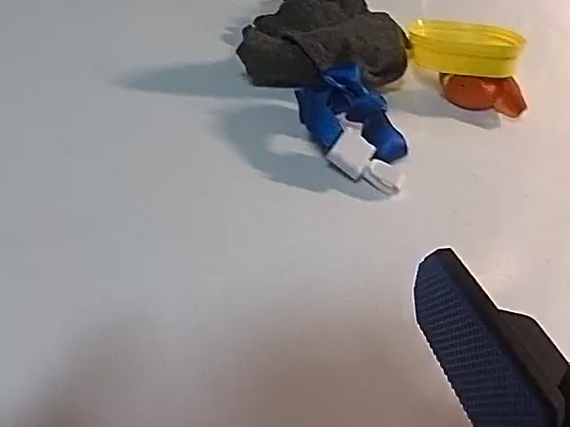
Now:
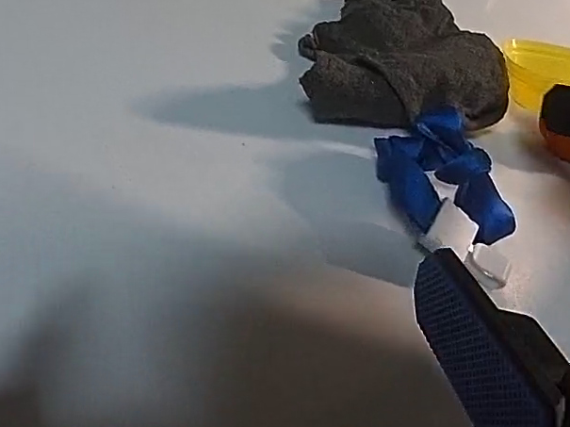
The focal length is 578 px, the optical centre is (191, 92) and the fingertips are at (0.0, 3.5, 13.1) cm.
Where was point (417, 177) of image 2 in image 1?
[327, 116]
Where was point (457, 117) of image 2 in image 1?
[356, 70]
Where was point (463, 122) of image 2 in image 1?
[364, 75]
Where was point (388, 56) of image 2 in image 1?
[307, 32]
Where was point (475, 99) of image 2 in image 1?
[375, 59]
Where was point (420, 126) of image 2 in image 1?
[327, 78]
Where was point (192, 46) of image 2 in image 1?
[158, 38]
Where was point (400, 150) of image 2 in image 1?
[314, 97]
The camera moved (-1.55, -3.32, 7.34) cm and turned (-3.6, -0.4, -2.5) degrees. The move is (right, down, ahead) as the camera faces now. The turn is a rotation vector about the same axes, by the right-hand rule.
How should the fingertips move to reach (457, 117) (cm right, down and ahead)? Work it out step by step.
Match in image 1: (356, 70)
Lens distortion: too large to triangulate
Estimated depth ≈ 19.6 cm
Right of the camera ≈ 9.7 cm
Down from the camera ≈ 0.9 cm
Offset = (right, down, depth) − fingertips = (9.7, 0.9, 19.6) − (0.0, 3.5, 13.1) = (9.7, -2.6, 6.5) cm
Would the fingertips close on that exact spot? no
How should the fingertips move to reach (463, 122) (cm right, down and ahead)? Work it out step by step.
Match in image 1: (364, 75)
Lens distortion: too large to triangulate
Estimated depth ≈ 19.8 cm
Right of the camera ≈ 10.1 cm
Down from the camera ≈ 1.1 cm
Offset = (right, down, depth) − fingertips = (10.1, 1.1, 19.8) − (0.0, 3.5, 13.1) = (10.1, -2.4, 6.7) cm
Would the fingertips close on that exact spot? no
